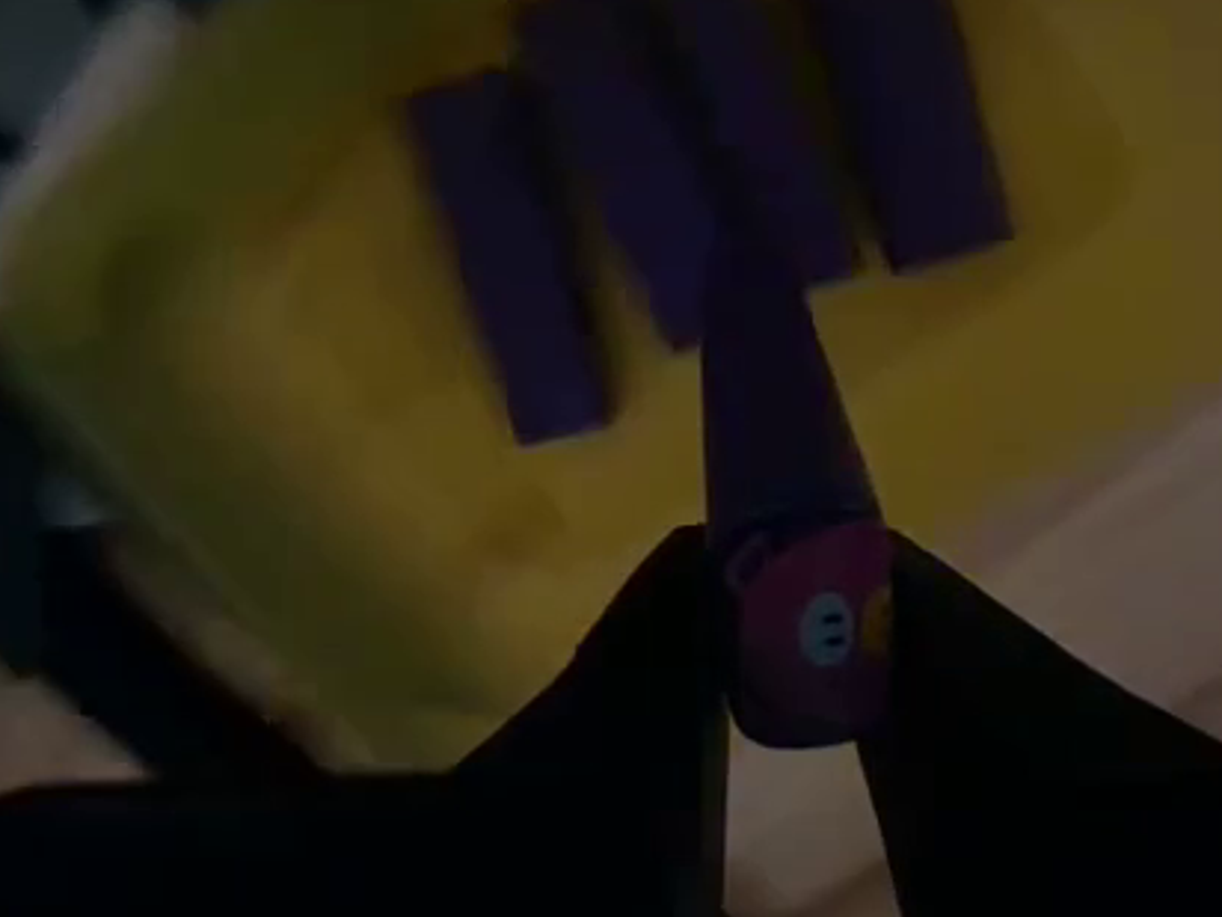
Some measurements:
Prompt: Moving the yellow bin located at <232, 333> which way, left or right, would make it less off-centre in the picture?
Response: Right

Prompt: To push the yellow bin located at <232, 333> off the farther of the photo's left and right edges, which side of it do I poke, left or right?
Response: Left

